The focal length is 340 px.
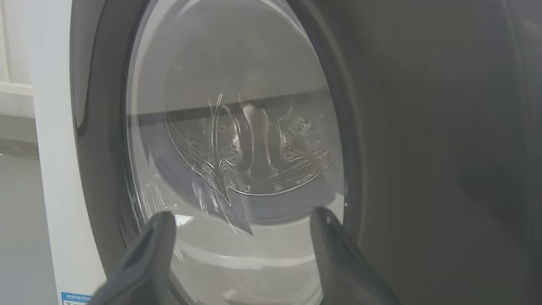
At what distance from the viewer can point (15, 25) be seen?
3.942 ft

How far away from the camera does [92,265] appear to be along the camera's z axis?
50.3cm

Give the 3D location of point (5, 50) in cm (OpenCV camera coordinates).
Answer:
(-98.4, -38.2, 122.2)

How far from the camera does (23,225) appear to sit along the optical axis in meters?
0.87

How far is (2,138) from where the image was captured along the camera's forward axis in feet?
4.04

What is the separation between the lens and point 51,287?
68.7cm

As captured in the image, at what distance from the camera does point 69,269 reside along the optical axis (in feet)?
1.65

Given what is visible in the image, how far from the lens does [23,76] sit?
1.27 metres

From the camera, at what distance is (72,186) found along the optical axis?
1.498ft

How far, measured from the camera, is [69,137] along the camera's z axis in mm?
433
